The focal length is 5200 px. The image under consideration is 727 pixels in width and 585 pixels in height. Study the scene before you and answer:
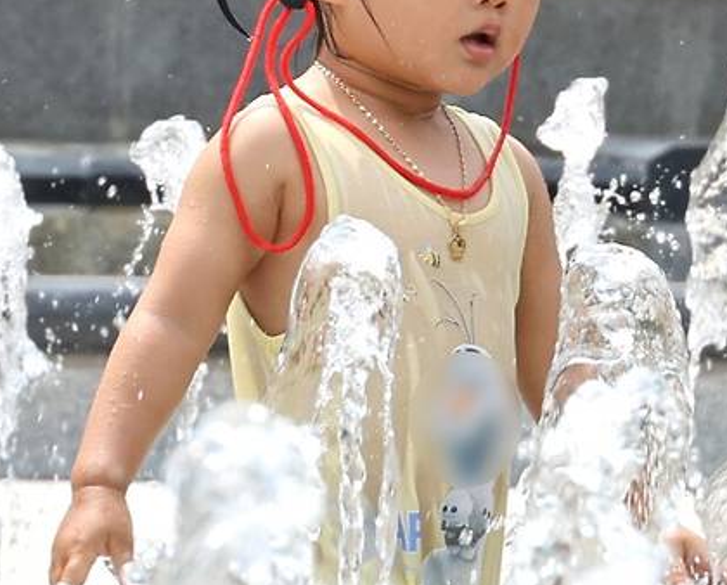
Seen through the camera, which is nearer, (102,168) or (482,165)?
(482,165)

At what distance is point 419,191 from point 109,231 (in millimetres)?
5649

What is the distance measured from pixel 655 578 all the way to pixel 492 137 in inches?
68.3

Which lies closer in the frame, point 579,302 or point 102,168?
point 579,302

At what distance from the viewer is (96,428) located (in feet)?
17.2

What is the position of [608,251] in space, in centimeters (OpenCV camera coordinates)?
(29, -5, 622)

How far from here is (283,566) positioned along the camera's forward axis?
14.4 ft

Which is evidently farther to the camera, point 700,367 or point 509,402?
point 700,367

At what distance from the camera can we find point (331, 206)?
5402mm

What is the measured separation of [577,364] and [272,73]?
484 mm

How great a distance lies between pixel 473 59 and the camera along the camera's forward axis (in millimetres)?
5439

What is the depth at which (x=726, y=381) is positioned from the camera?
33.4 feet

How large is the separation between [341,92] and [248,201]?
0.98ft

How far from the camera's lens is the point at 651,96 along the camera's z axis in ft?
38.8

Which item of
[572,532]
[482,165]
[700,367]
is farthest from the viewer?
[700,367]

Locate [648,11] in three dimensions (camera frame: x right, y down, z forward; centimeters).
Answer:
(64, -64, 1175)

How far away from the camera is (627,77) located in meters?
11.8

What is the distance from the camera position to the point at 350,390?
5286 mm

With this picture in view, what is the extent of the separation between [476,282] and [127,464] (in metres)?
0.47

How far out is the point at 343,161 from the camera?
215 inches

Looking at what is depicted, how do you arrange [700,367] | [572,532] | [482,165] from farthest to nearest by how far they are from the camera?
[700,367] → [482,165] → [572,532]

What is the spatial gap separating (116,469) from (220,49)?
6.64 m

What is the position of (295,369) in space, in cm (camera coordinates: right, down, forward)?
(-7, 8, 540)
